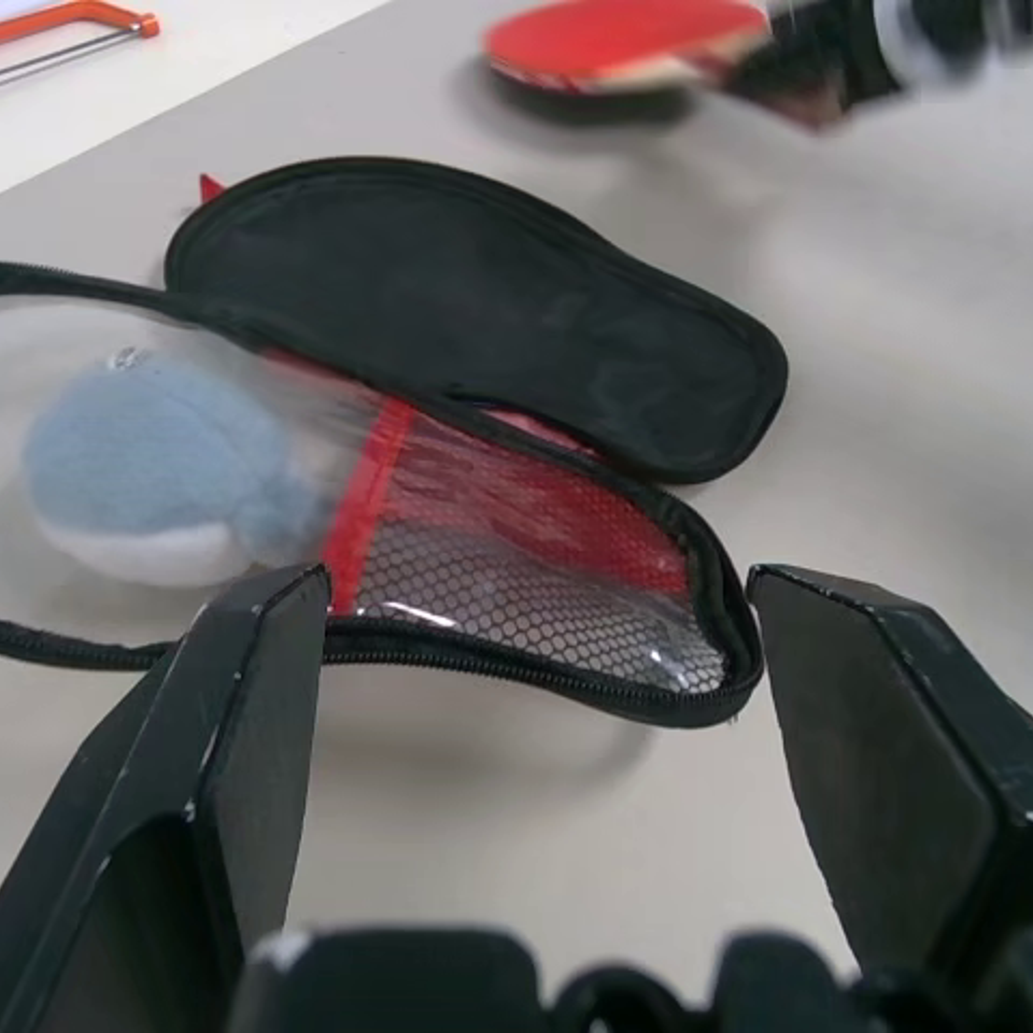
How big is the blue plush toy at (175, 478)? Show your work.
Actual size: about 6.3 cm
Endpoints: (125, 580), (225, 380)
Size in pixels = sqrt((225 - 125)^2 + (580 - 380)^2) = 224 px
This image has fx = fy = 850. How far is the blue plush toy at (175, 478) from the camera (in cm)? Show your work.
Distance = focal length * actual size / size in pixels = 850 * 6.3 / 224 = 23.9 cm
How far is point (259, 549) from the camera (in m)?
0.22
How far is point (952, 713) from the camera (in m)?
0.07
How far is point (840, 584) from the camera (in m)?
0.09
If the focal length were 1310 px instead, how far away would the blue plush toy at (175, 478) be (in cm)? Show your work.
Distance = focal length * actual size / size in pixels = 1310 * 6.3 / 224 = 36.8 cm
